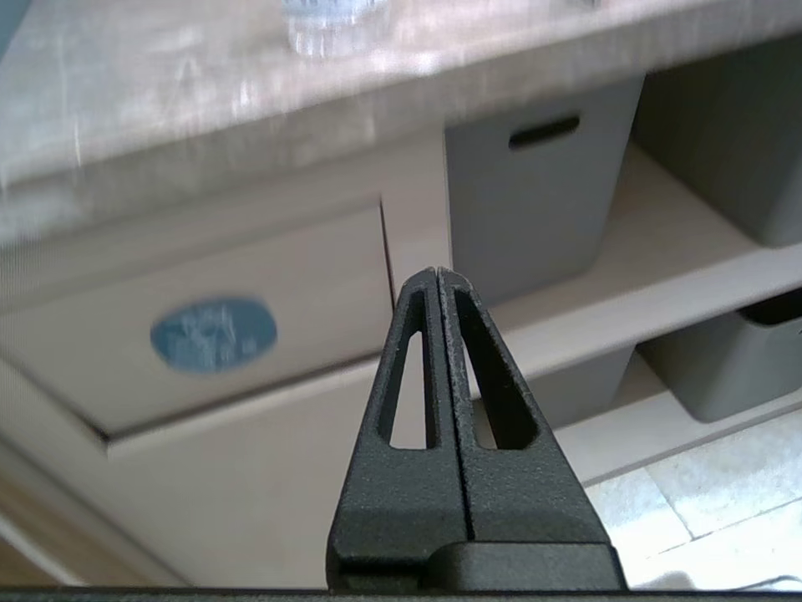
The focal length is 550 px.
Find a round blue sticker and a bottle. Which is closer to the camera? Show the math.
Round blue sticker: pixel (215, 335), depth ≈ 46.7 cm
Bottle: pixel (345, 32), depth ≈ 35.5 cm
Compare the depths: 35.5 < 46.7
Closer to the camera: bottle
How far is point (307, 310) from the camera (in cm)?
48.3
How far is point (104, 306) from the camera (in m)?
0.404
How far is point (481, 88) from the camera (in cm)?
33.0
